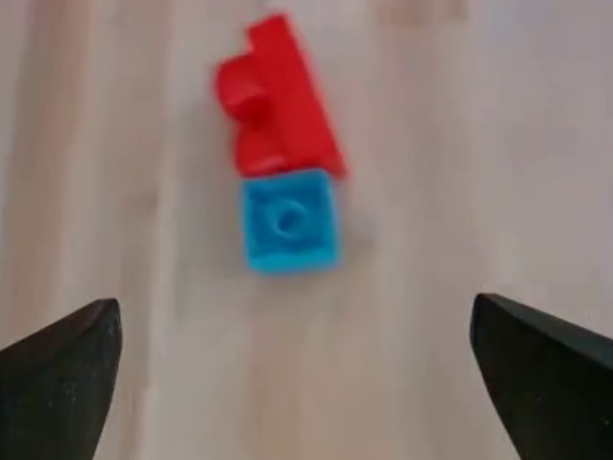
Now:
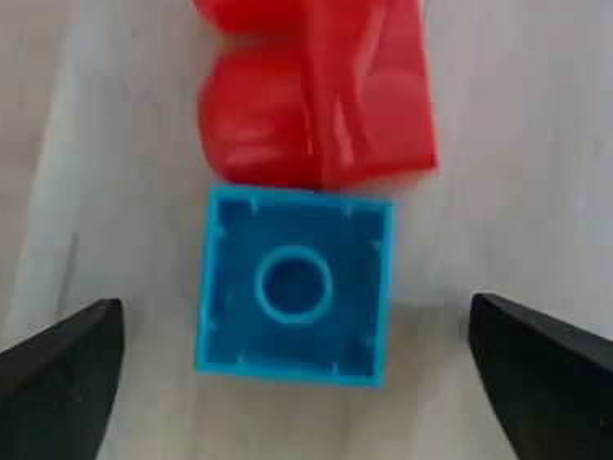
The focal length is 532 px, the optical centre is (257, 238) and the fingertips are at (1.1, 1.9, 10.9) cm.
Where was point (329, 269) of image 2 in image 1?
[303, 207]
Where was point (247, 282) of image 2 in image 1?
[268, 222]
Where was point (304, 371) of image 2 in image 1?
[299, 254]
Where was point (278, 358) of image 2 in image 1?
[286, 251]
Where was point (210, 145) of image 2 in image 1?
[240, 166]
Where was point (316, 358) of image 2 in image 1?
[305, 250]
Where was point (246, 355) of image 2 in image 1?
[271, 252]
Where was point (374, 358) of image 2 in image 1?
[332, 244]
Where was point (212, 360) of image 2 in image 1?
[256, 256]
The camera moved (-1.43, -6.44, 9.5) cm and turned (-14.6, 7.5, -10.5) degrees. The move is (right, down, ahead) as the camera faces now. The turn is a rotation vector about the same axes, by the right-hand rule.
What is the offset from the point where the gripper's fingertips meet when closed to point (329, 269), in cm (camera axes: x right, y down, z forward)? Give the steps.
In image 1: (303, 207)
Lens distortion: small
Without the rotation = (303, 207) rotated by (14.6, -7.5, 10.5) degrees = (252, 70)
Shift in y = 70 − 269 = -199 px
Pixels from centre = 70 − 238 = -168 px
Depth = (focal length × move down − pixels from centre × move ahead) ÷ shift = (532 × (-6.44) − (-168) × 9.5) ÷ (-199) = (-3426.08 − (-1596)) ÷ (-199) = -1830.08 ÷ (-199) = 9.2 cm
Right of the camera = (x − centre x) × depth ÷ focal length = (329 − 257) × 9.2 ÷ 532 = 1.2 cm
Down from the camera = (y − centre y) × depth ÷ focal length = (269 − 238) × 9.2 ÷ 532 = 0.5 cm
Offset = (right, down, depth) − fingertips = (1.2, 0.5, 9.2) − (1.1, 1.9, 10.9) = (0.1, -1.4, -1.7) cm
If I closed now, would that point be between the fingertips? no
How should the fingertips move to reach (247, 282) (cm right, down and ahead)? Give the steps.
In image 1: (268, 222)
Lens distortion: small
Without the rotation = (268, 222) rotated by (14.6, -7.5, 10.5) degrees = (213, 78)
Shift in y = 78 − 282 = -204 px
Pixels from centre = 78 − 238 = -160 px
Depth = (focal length × move down − pixels from centre × move ahead) ÷ shift = (532 × (-6.44) − (-160) × 9.5) ÷ (-204) = (-3426.08 − (-1520)) ÷ (-204) = -1906.08 ÷ (-204) = 9.3 cm
Right of the camera = (x − centre x) × depth ÷ focal length = (247 − 257) × 9.3 ÷ 532 = -0.2 cm
Down from the camera = (y − centre y) × depth ÷ focal length = (282 − 238) × 9.3 ÷ 532 = 0.8 cm
Offset = (right, down, depth) − fingertips = (-0.2, 0.8, 9.3) − (1.1, 1.9, 10.9) = (-1.3, -1.1, -1.6) cm
If I closed now, would that point be between the fingertips? maybe
